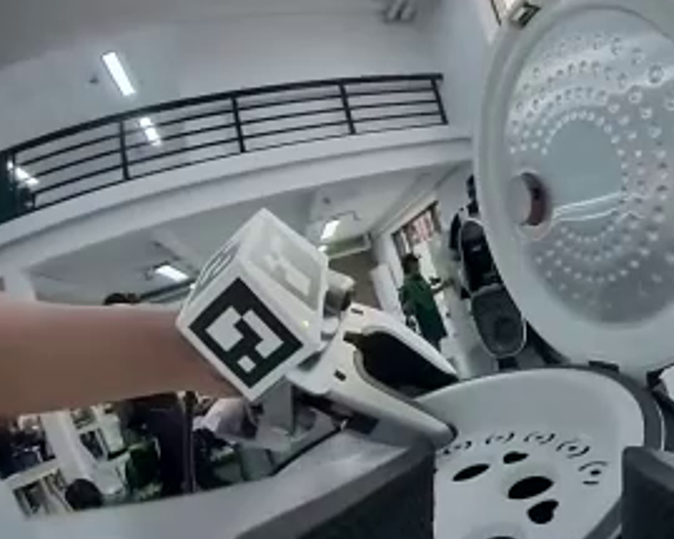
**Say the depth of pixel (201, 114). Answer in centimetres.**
Roughly 454.3 centimetres

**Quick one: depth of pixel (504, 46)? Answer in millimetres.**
Roughly 243 millimetres

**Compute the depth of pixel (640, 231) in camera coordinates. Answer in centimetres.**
Roughly 16.3 centimetres

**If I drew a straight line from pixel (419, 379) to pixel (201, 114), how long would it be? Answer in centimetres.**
Roughly 490.7 centimetres

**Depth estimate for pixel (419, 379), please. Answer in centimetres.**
Roughly 30.7 centimetres

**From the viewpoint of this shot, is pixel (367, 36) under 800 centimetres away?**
Yep

